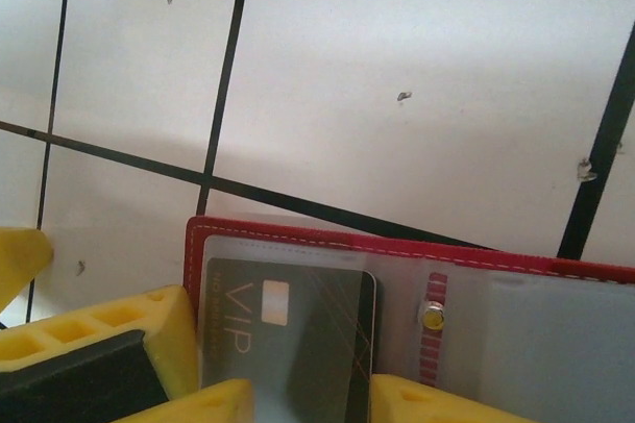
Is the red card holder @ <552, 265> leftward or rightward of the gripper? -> right
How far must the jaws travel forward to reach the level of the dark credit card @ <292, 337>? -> 1.7 centimetres
